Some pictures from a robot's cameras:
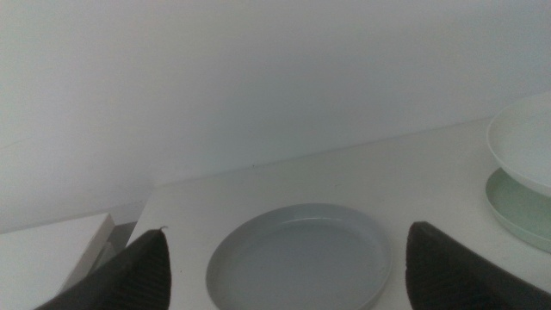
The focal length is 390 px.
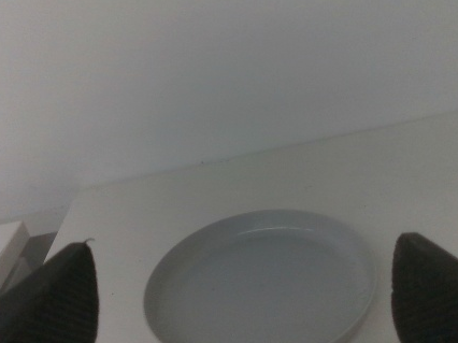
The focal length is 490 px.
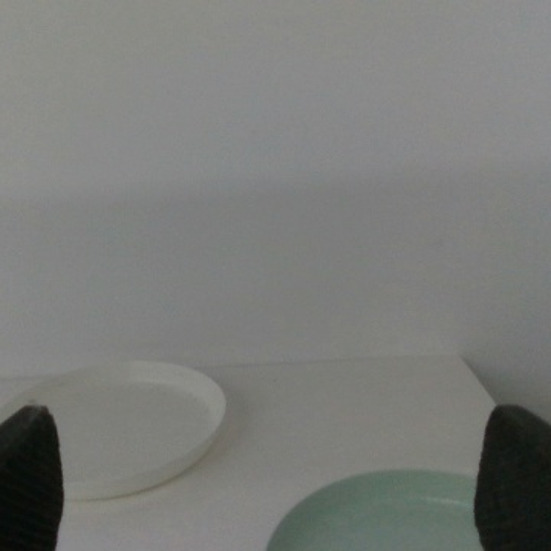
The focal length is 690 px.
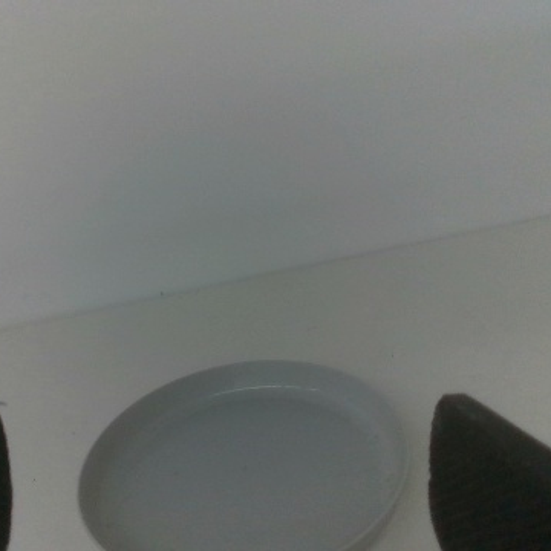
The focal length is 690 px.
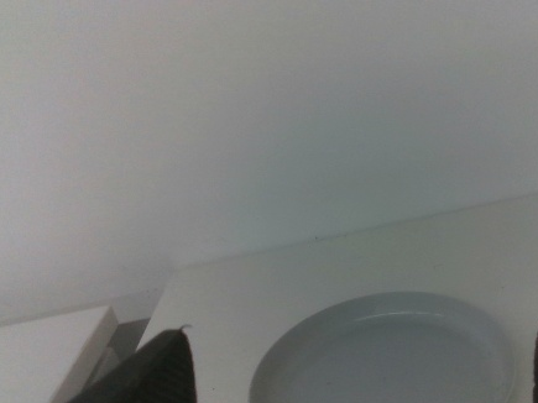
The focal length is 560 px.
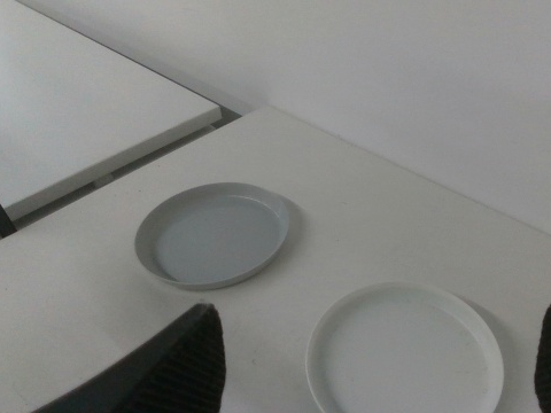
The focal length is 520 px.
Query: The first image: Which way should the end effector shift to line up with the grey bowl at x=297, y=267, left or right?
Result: right
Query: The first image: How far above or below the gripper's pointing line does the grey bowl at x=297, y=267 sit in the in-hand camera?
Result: down 7.1 inches
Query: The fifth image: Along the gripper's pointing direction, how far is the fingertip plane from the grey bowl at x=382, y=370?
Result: 9.9 inches
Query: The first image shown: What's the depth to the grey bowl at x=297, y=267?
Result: 15.9 inches
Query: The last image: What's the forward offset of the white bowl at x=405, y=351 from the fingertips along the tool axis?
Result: 13.6 inches
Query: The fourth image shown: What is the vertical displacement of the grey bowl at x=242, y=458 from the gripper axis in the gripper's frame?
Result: down 7.1 inches
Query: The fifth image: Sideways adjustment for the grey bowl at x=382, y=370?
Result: right 0.9 inches
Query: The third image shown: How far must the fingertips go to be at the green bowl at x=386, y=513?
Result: 14.3 inches
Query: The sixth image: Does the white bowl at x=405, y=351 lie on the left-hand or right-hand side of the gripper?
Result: right
